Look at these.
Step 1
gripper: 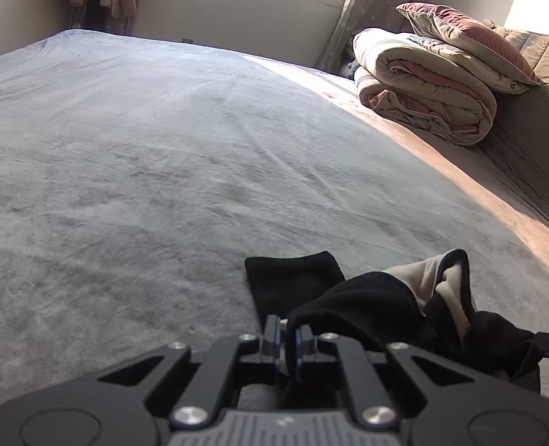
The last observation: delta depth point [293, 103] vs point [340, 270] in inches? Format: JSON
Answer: {"answer_in": 18.2}
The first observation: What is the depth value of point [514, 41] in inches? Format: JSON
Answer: {"answer_in": 37.2}
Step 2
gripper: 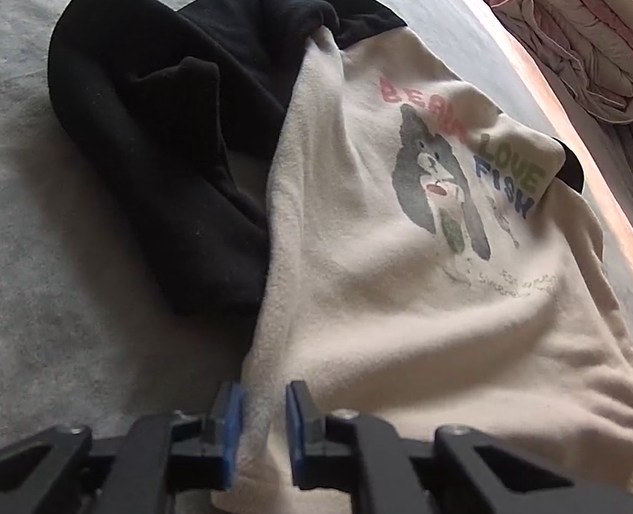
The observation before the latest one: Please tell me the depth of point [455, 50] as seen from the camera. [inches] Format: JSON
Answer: {"answer_in": 33.9}
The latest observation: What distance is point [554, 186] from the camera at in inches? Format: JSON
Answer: {"answer_in": 17.7}
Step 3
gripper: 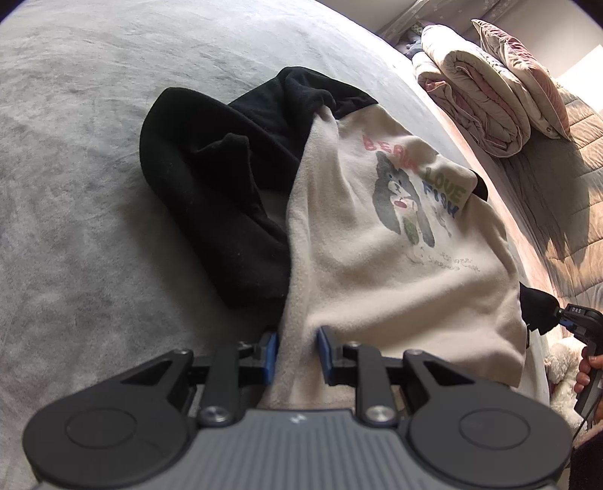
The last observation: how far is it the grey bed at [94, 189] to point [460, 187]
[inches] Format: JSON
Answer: {"answer_in": 17.2}
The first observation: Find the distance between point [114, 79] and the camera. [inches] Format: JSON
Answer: {"answer_in": 25.6}
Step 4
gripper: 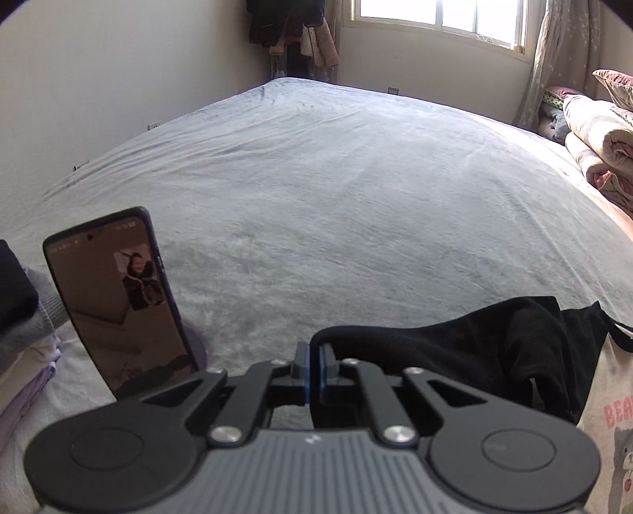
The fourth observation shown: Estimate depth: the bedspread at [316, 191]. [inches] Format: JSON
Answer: {"answer_in": 17.1}
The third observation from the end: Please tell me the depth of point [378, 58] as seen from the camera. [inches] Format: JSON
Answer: {"answer_in": 14.7}
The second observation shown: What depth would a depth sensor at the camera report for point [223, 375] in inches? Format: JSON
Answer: {"answer_in": 7.0}
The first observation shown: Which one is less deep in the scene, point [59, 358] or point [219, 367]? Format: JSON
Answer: {"answer": "point [219, 367]"}
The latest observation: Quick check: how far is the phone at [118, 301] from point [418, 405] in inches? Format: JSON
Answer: {"answer_in": 6.5}
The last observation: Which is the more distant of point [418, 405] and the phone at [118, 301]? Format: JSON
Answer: {"answer": "phone at [118, 301]"}
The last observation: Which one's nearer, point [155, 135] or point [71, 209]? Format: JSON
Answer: {"answer": "point [71, 209]"}
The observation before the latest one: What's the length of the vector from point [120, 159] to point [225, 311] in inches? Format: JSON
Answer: {"answer_in": 4.9}
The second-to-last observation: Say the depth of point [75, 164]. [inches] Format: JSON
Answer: {"answer_in": 5.1}
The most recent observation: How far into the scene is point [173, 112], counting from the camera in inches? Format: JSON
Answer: {"answer_in": 56.4}
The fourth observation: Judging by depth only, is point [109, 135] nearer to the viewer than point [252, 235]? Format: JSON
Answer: {"answer": false}
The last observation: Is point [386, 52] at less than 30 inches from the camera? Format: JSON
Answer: {"answer": false}
